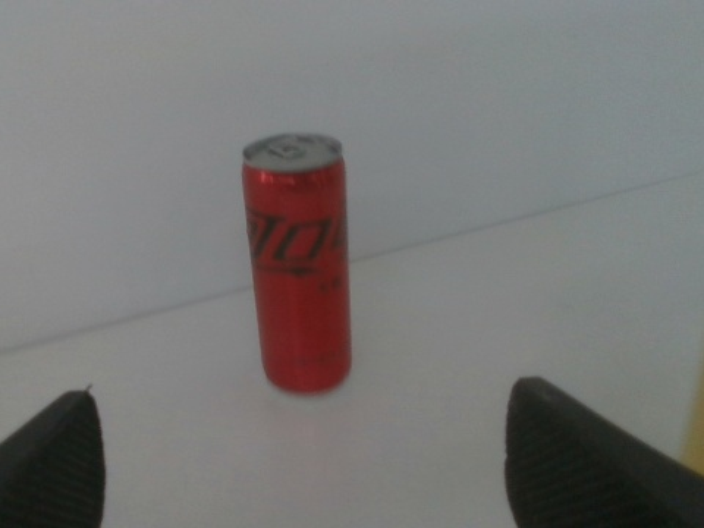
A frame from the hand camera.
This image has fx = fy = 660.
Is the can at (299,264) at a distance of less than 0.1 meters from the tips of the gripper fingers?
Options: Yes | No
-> No
